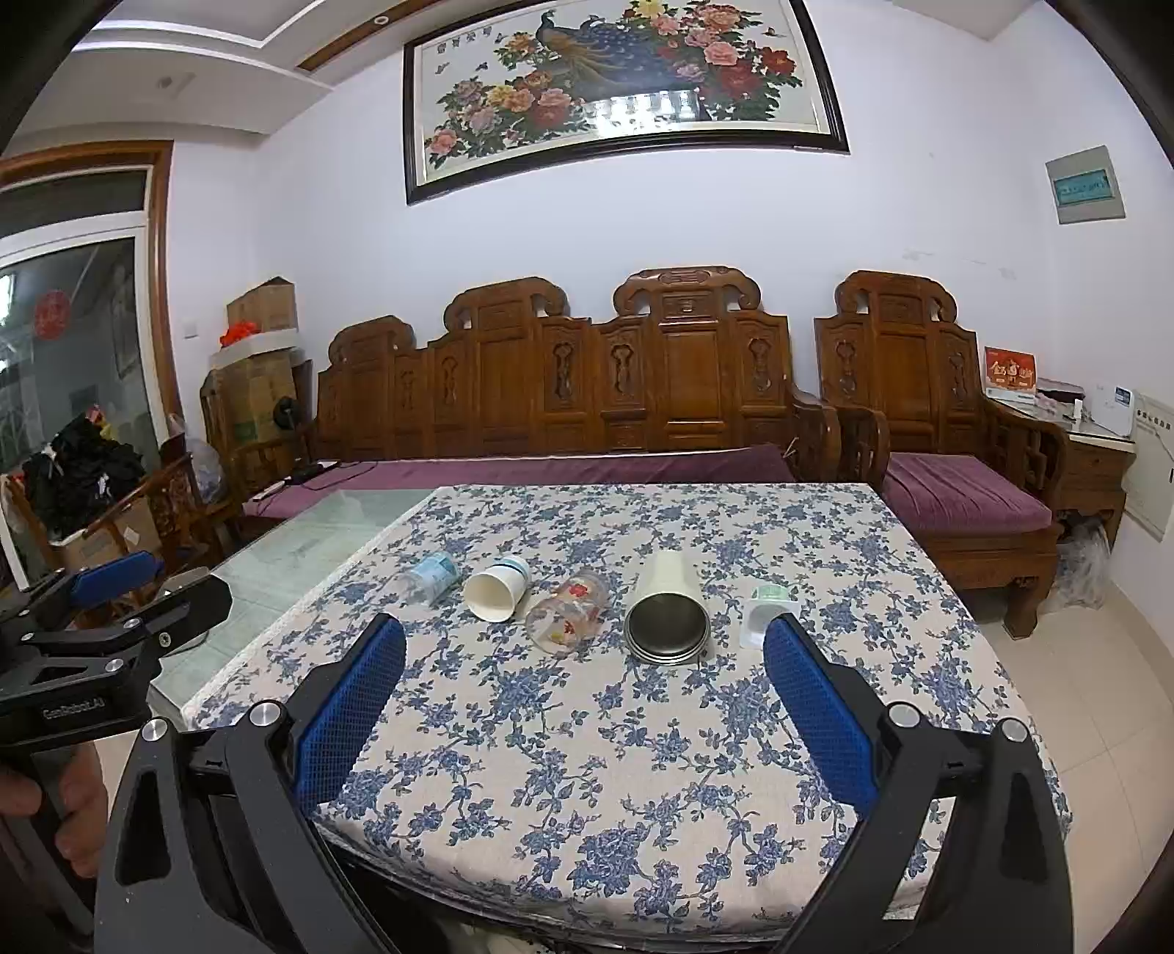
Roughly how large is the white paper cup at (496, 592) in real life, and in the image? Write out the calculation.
Real size ≈ 9.5 cm
Edges: (470, 610), (529, 570)
Size in the image = √((529 - 470)² + (610 - 570)²) = 71 px
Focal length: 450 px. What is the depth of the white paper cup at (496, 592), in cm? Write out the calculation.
Distance from the camera = focal length · real size / size in the image = 450 · 9.5 / 71 = 60.2 cm
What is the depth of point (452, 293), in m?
1.703
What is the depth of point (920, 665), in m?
0.368
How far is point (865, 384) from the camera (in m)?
1.335
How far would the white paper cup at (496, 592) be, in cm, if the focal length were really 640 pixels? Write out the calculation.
Distance from the camera = focal length · real size / size in the image = 640 · 9.5 / 71 = 85.6 cm
